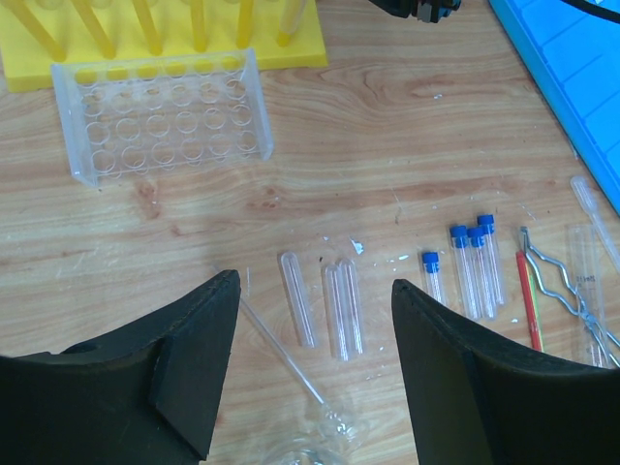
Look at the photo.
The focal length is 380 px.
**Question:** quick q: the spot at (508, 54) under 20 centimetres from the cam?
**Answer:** No.

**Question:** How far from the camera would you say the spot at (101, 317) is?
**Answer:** That's 26.8 centimetres.

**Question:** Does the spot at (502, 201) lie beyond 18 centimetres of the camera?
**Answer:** Yes.

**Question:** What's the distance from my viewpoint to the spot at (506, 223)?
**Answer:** The depth is 35.3 centimetres.

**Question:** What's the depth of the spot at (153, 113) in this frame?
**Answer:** Its depth is about 28.5 centimetres.

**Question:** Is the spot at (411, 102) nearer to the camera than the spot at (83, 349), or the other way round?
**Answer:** That would be the spot at (83, 349).

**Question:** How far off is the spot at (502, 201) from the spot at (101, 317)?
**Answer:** Estimated: 35.1 centimetres.

